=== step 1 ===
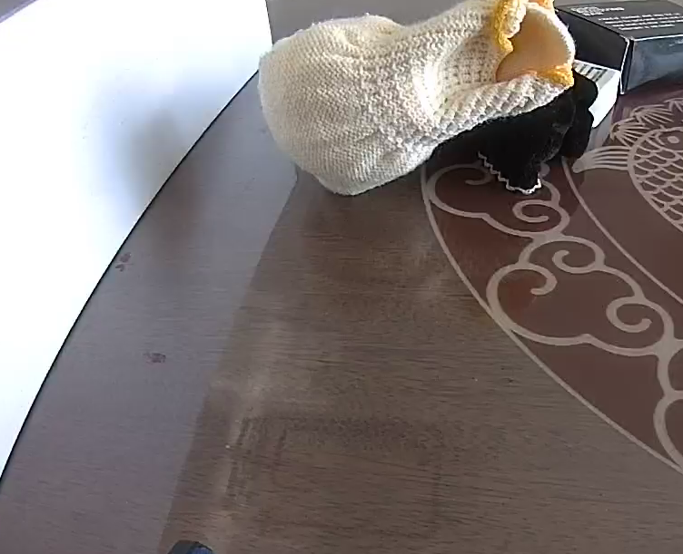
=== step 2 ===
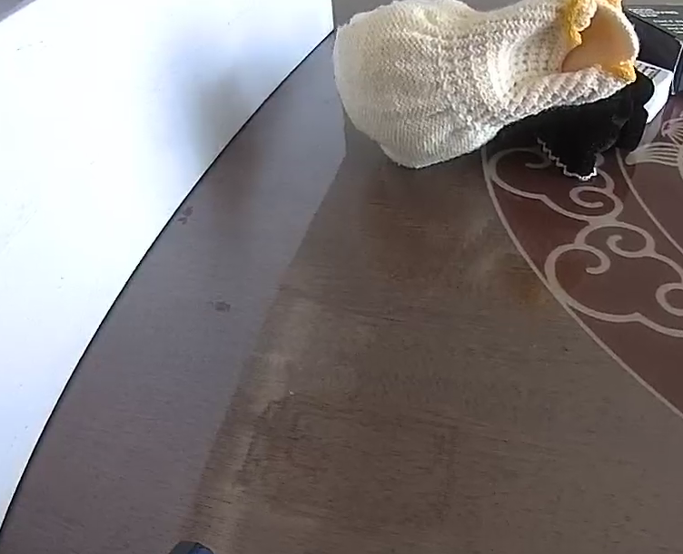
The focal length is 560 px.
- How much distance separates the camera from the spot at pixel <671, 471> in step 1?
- It's roughly 109 mm from the lens.
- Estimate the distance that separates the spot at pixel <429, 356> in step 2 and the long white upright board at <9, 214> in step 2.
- My estimate is 121 mm.
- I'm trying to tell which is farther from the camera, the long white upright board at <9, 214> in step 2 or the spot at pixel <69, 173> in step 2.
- It's the spot at pixel <69, 173> in step 2.
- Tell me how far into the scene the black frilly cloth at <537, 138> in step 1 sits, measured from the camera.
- I'd estimate 184 mm.
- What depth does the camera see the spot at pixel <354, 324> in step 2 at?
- Maybe 158 mm.
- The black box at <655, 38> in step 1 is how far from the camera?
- That's 232 mm.
